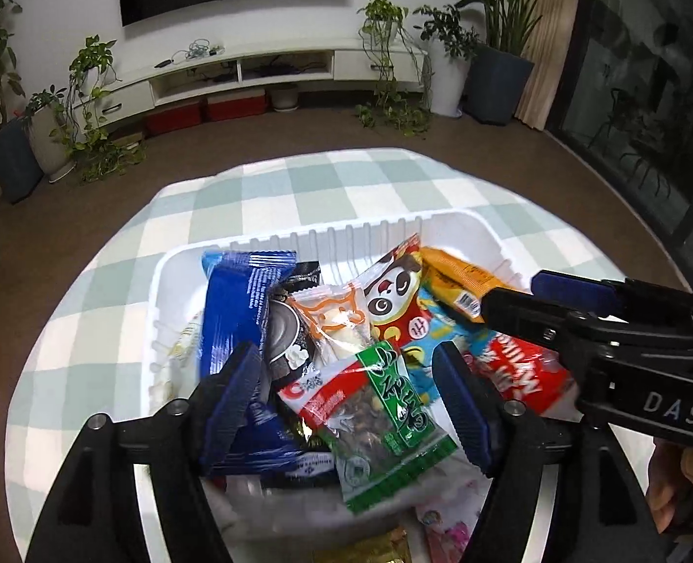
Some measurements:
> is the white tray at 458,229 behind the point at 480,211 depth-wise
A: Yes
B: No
B: No
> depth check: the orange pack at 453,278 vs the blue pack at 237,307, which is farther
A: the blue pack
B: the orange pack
B: the orange pack
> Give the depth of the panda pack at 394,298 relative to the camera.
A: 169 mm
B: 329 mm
A: 169 mm
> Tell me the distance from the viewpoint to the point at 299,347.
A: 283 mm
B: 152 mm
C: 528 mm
B: 152 mm
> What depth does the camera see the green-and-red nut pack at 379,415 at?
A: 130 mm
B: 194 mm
A: 130 mm
